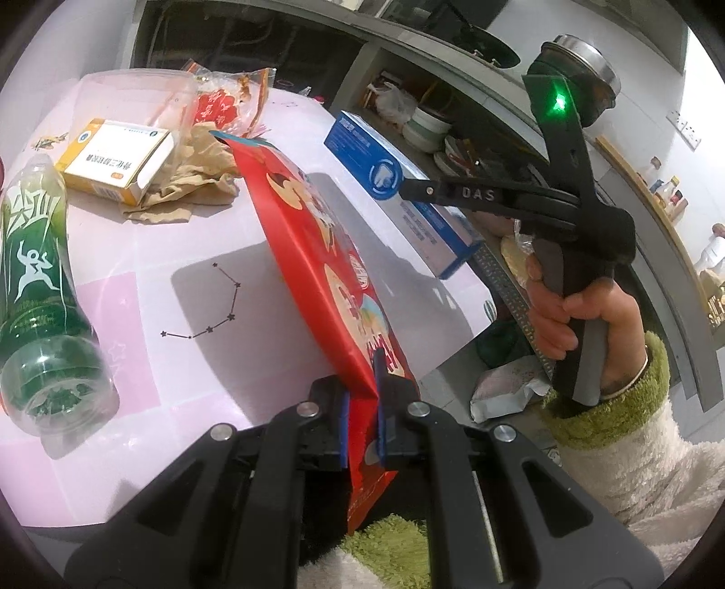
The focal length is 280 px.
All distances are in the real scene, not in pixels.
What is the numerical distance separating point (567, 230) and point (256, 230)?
22.8 centimetres

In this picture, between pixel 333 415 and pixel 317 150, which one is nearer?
pixel 333 415

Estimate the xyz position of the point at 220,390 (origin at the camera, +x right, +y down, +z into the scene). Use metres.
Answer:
(-0.083, 0.059, 0.138)

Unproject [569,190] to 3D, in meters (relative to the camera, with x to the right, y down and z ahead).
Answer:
(0.111, -0.053, 0.114)

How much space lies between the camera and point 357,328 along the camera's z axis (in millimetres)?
107

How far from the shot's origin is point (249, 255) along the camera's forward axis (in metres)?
0.20

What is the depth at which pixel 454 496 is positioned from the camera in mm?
44

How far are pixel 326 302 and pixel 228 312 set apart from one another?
0.11 metres

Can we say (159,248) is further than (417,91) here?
No

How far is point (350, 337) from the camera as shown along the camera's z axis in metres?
0.09

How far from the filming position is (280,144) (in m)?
0.33

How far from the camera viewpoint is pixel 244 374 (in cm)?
15.1

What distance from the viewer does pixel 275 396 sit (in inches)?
6.01

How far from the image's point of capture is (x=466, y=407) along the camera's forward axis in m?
0.83

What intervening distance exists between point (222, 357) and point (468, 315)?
24.9 cm

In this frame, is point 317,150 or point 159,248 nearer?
point 159,248

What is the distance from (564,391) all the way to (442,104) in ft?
4.73
